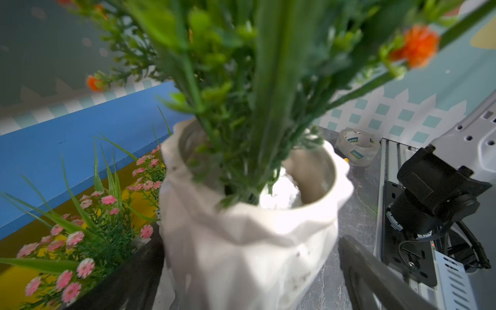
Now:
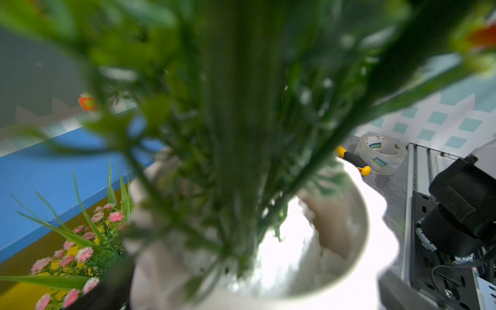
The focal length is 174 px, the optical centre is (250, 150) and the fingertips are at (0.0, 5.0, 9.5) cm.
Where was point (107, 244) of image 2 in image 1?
[100, 228]
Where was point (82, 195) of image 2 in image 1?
[70, 181]
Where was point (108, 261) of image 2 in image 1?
[99, 245]
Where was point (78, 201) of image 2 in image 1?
[66, 188]
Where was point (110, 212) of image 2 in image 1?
[101, 197]
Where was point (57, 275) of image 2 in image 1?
[47, 260]
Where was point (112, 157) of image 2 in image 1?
[98, 146]
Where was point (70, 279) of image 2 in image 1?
[61, 263]
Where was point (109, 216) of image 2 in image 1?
[101, 199]
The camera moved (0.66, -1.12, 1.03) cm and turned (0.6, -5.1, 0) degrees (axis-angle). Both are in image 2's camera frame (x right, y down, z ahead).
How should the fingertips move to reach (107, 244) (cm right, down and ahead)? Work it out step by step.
Match in image 1: (100, 228)
Lens distortion: small
Without the rotation = (100, 228) rotated by (-0.6, 5.1, 0) degrees = (125, 225)
Disparity in y = 225 − 244 = -19 px
Pixels from centre = 225 − 150 = 75 px
Depth = (focal length × move down − pixels from centre × move ahead) ÷ disparity = (174 × (-1.12) − 75 × 1.03) ÷ (-19) = (-194.88 − 77.25) ÷ (-19) = -272.13 ÷ (-19) = 14.3 cm
Right of the camera ≈ -11.8 cm
Down from the camera ≈ 7.3 cm
Offset = (right, down, depth) − fingertips = (-11.8, 7.3, 14.3) − (0.0, 5.0, 9.5) = (-11.8, 2.3, 4.8) cm
Would closing now pinch that exact spot? no
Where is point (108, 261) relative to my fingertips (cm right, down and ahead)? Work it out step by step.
Match in image 1: (99, 245)
Lens distortion: small
Without the rotation = (99, 245) rotated by (-0.6, 5.1, 0) degrees = (124, 241)
Disparity in y = 241 − 261 = -20 px
Pixels from centre = 241 − 150 = 91 px
Depth = (focal length × move down − pixels from centre × move ahead) ÷ disparity = (174 × (-1.12) − 91 × 1.03) ÷ (-20) = (-194.88 − 93.73) ÷ (-20) = -288.61 ÷ (-20) = 14.4 cm
Right of the camera ≈ -11.8 cm
Down from the camera ≈ 8.6 cm
Offset = (right, down, depth) − fingertips = (-11.8, 8.6, 14.4) − (0.0, 5.0, 9.5) = (-11.8, 3.6, 4.9) cm
Would closing now pinch that exact spot? no
